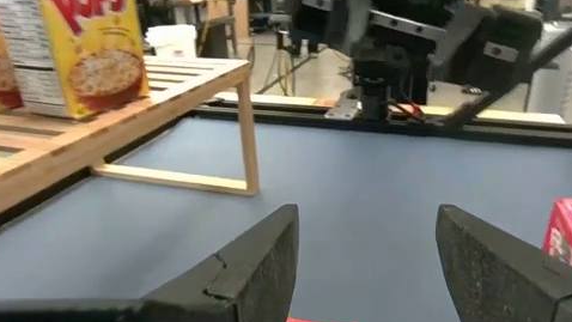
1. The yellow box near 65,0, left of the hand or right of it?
left
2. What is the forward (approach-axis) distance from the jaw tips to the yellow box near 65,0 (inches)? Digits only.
6.0
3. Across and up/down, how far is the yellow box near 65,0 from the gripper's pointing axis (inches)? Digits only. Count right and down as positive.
[-6.8, -2.5]
